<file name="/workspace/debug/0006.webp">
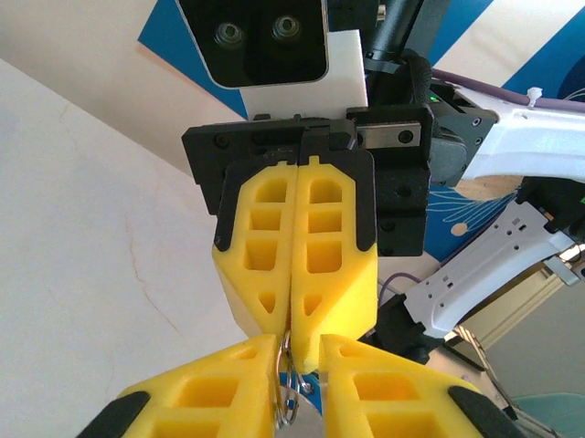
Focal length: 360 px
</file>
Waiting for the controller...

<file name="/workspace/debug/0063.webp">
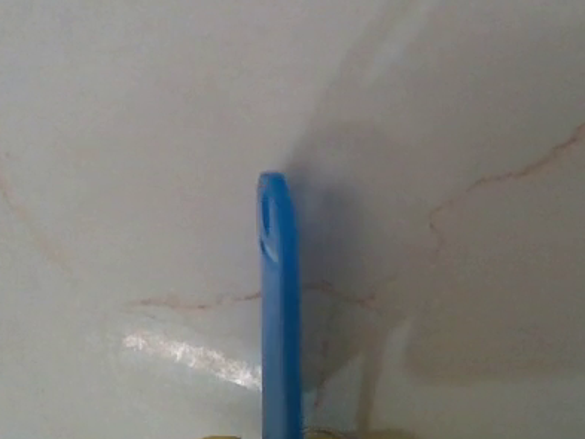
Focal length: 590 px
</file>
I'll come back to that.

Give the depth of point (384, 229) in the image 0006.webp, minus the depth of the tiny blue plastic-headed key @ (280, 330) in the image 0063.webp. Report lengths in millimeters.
79 mm

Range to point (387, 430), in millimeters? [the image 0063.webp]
Approx. 97 mm

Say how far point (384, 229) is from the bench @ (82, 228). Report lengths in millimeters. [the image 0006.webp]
Approx. 380 mm

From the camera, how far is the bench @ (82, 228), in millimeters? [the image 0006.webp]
Approx. 414 mm

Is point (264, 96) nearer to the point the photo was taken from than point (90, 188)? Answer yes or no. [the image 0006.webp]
Yes

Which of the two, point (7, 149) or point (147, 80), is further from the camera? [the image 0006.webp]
Point (147, 80)

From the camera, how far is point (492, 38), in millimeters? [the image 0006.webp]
Approx. 600 mm

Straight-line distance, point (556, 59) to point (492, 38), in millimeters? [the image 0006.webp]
Approx. 127 mm

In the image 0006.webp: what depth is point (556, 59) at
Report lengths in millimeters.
Approx. 620 mm

